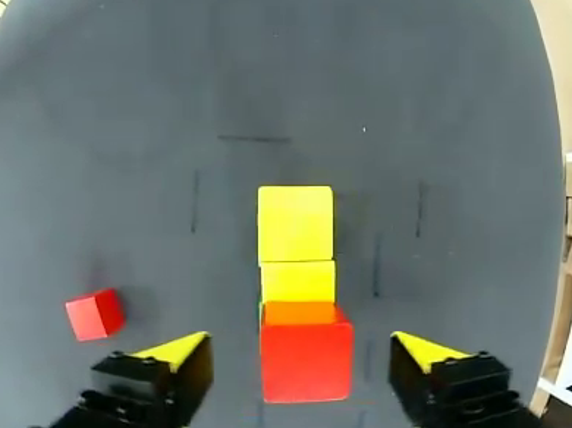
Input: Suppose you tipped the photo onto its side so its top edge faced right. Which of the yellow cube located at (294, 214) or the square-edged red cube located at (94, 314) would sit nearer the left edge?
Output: The square-edged red cube.
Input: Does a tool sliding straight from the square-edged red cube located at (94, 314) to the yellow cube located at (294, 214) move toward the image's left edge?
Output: No.
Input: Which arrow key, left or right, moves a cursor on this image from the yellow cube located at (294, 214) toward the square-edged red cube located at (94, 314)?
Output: Left.
